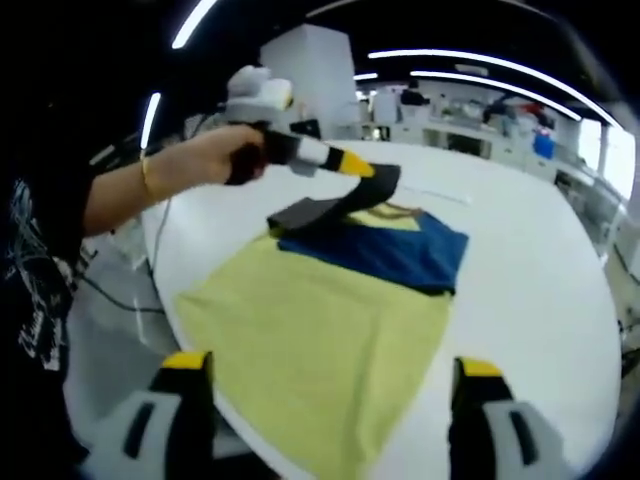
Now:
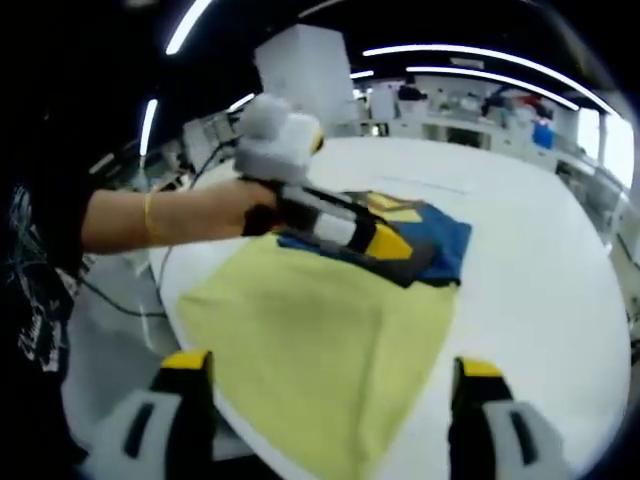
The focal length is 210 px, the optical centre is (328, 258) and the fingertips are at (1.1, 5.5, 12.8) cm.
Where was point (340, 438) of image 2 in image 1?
[338, 438]
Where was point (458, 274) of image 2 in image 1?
[453, 283]
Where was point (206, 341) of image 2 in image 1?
[205, 341]
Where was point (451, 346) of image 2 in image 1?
[445, 352]
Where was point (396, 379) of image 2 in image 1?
[392, 381]
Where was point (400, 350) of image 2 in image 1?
[395, 354]
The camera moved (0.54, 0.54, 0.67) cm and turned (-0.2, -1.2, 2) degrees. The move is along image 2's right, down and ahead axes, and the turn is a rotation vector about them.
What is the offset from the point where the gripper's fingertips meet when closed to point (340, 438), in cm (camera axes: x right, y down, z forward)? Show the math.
Match in image 1: (338, 438)
Lens distortion: too large to triangulate
Depth ≈ 12.7 cm
Right of the camera ≈ 1.0 cm
Down from the camera ≈ 15.1 cm
Offset = (right, down, depth) − fingertips = (1.0, 15.1, 12.7) − (1.1, 5.5, 12.8) = (-0.1, 9.6, -0.1) cm
Would closing now pinch that exact spot? no
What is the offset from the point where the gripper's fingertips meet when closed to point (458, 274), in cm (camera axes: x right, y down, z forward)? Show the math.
Match in image 1: (453, 283)
Lens distortion: too large to triangulate
Depth ≈ 22.2 cm
Right of the camera ≈ 15.9 cm
Down from the camera ≈ 2.0 cm
Offset = (right, down, depth) − fingertips = (15.9, 2.0, 22.2) − (1.1, 5.5, 12.8) = (14.8, -3.5, 9.4) cm
Would closing now pinch that exact spot? no
